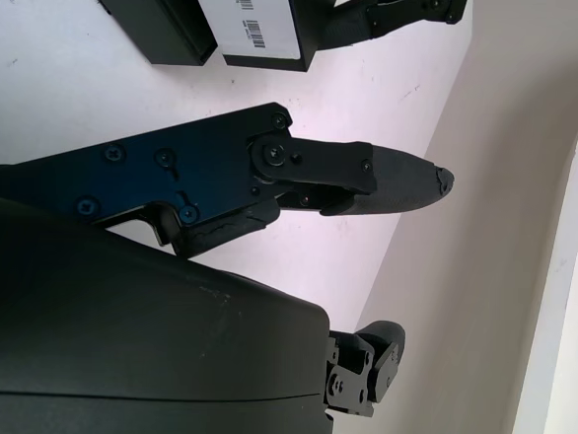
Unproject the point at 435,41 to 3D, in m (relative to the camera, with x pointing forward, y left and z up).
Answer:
(0.591, -0.230, 0.274)

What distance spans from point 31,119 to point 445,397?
2.466 feet

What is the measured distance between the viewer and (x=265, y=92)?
0.298m

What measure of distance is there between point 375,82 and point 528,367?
0.474 m

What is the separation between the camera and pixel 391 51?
0.466 m

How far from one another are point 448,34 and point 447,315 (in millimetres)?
505

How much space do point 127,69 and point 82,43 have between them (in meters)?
0.026

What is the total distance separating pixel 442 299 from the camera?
73.3cm

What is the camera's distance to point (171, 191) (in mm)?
77

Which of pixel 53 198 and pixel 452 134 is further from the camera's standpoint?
pixel 452 134

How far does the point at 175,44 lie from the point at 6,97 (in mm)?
73

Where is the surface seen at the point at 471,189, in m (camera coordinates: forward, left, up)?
(0.772, -0.372, 0.055)

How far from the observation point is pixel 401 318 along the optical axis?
0.738 meters

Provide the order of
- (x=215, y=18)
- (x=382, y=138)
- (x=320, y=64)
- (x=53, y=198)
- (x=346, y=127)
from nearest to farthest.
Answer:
(x=53, y=198) → (x=215, y=18) → (x=320, y=64) → (x=346, y=127) → (x=382, y=138)

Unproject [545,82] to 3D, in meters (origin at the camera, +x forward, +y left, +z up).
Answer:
(0.793, -0.546, 0.286)

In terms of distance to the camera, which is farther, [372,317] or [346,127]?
[372,317]

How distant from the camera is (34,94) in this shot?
0.170 meters

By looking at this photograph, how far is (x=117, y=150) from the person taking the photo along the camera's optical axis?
0.238 feet

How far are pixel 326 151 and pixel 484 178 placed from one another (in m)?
0.785

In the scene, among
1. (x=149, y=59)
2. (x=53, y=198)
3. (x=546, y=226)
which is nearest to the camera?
(x=53, y=198)

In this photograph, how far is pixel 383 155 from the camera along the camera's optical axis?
0.104 m

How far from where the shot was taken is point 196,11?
174mm

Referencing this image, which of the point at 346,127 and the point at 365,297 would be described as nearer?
the point at 346,127
